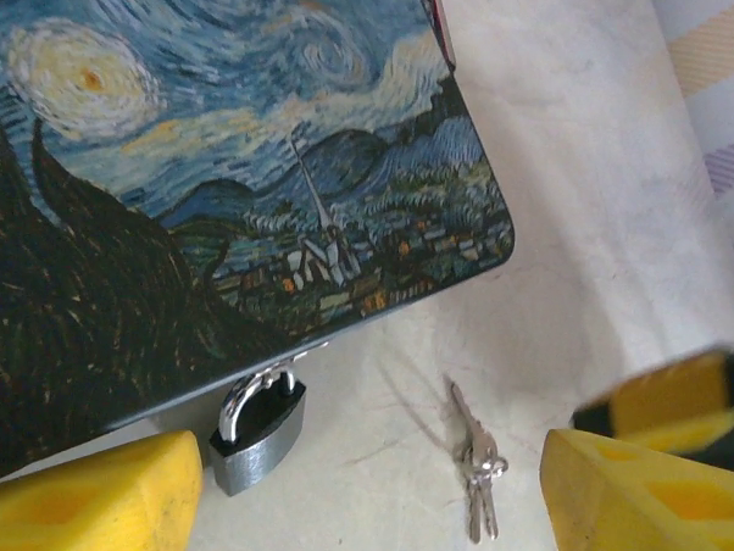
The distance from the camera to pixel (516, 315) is 26.8 centimetres.
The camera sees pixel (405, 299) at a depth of 12.0 centimetres.
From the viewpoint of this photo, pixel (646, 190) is 43.7 centimetres away.
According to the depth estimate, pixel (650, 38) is 58.2 centimetres from the camera.
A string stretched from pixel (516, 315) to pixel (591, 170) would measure 18.1 centimetres.
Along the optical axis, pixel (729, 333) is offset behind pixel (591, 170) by 8.6 centimetres.
